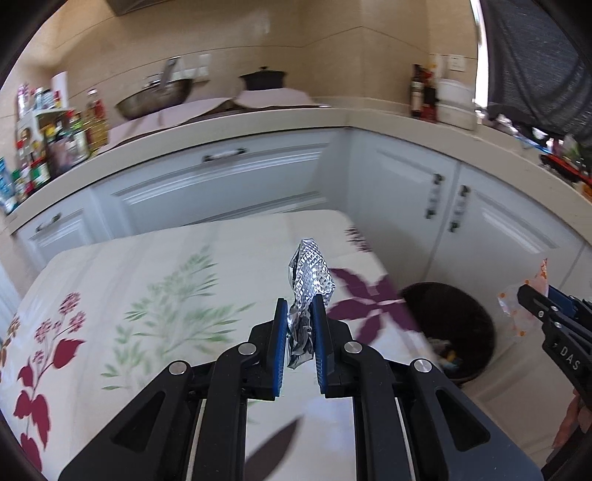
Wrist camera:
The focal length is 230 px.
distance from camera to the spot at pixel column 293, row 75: 95cm
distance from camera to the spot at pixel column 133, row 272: 29cm
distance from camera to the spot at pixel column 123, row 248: 35cm
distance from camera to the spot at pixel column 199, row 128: 47cm
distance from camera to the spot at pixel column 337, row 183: 78cm
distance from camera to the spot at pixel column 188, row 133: 46cm
